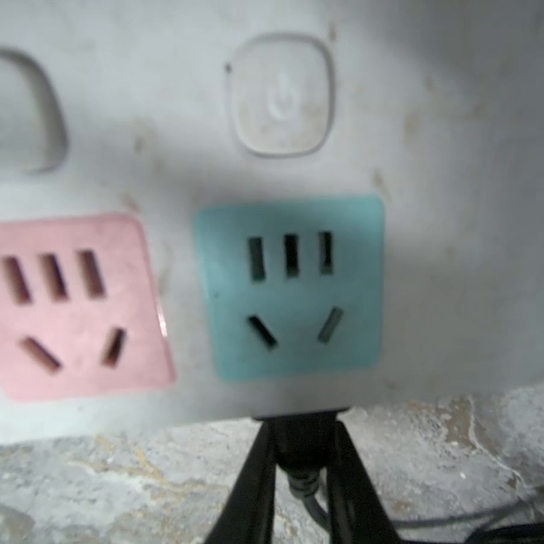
The power button seen at (278, 93) is roughly 18mm across.
The Euclidean distance from the marble counter seen at (71, 489) to the power button seen at (278, 93) measures 138mm.
The power button seen at (278, 93) and the black plug seen at (300, 447) differ in depth, and the closer of them is the power button.
